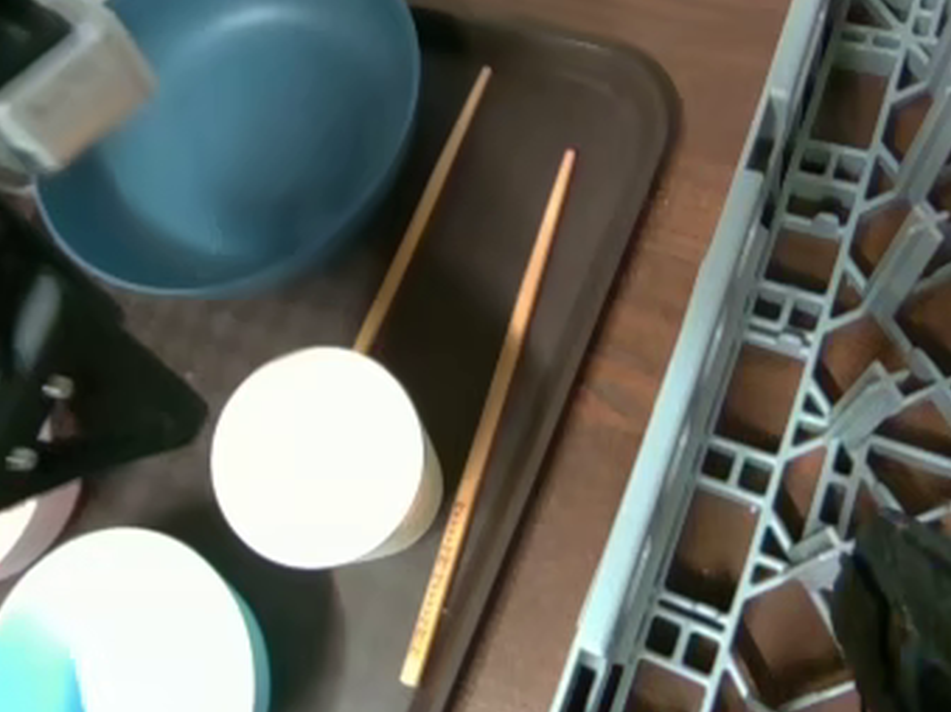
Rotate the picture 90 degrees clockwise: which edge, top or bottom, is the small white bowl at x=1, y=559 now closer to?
top
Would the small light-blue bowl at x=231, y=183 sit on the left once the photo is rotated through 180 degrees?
no
